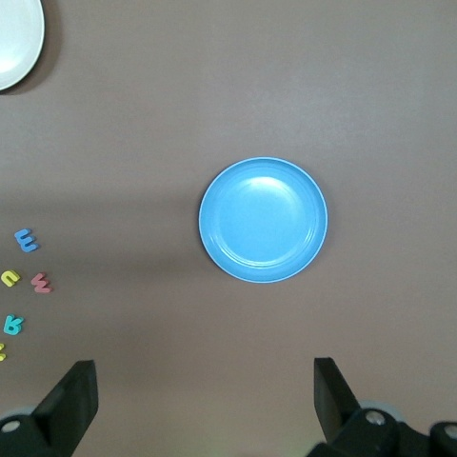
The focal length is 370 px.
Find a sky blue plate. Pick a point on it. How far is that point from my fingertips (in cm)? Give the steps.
Where the fingertips would meet: at (206, 364), depth ≈ 16.4 cm
Sky blue plate: at (263, 214), depth ≈ 58.6 cm
Forward = object depth - fingertip depth = 58.6 - 16.4 = 42.2 cm
Right of the fingertips ≈ 6.2 cm
Down from the fingertips ≈ -8.4 cm
Total distance = sqrt(forward^2 + right^2 + down^2) = sqrt(42.2^2 + 6.2^2 + (-8.4)^2) = 43.5 cm
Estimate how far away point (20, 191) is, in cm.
59.1
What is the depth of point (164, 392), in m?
0.660
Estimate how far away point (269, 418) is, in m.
0.665
